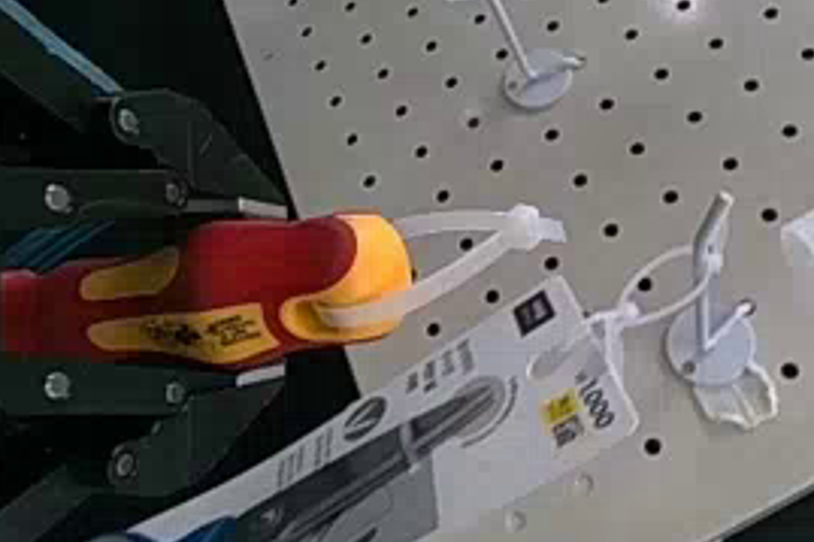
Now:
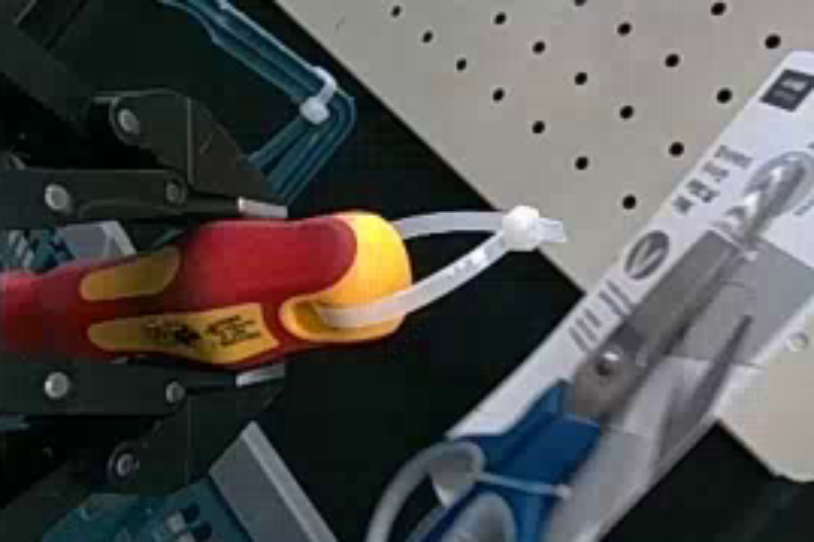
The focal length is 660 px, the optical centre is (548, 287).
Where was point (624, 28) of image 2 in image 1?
[497, 165]
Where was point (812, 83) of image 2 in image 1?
[548, 316]
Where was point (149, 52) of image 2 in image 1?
[109, 6]
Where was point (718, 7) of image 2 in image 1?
[583, 178]
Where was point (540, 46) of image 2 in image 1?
[422, 151]
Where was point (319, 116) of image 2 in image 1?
hidden
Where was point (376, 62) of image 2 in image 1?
[284, 105]
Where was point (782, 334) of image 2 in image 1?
out of view
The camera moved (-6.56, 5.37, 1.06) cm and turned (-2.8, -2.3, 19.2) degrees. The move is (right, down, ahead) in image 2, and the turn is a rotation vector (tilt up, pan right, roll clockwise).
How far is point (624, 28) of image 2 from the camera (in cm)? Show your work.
In image 1: (497, 165)
Lens distortion: small
Without the rotation = (497, 165) rotated by (2.8, 2.3, -19.2) degrees = (480, 152)
Shift in x = 480 - 624 = -144 px
Pixels from centre = 480 - 548 = -68 px
Depth = (focal length * move right - pixels from centre * move ahead) / shift = (660 * (-6.56) - (-68) * 1.06) / (-144) = (-4329.6 - (-72.08)) / (-144) = -4257.52 / (-144) = 29.6 cm
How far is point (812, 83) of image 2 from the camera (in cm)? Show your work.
In image 1: (548, 316)
Lens distortion: small
Without the rotation = (548, 316) rotated by (2.8, 2.3, -19.2) degrees = (578, 278)
Shift in x = 578 - 812 = -234 px
Pixels from centre = 578 - 548 = 30 px
Depth = (focal length * move right - pixels from centre * move ahead) / shift = (660 * (-6.56) - 30 * 1.06) / (-234) = (-4329.6 - 31.8) / (-234) = -4361.4 / (-234) = 18.6 cm
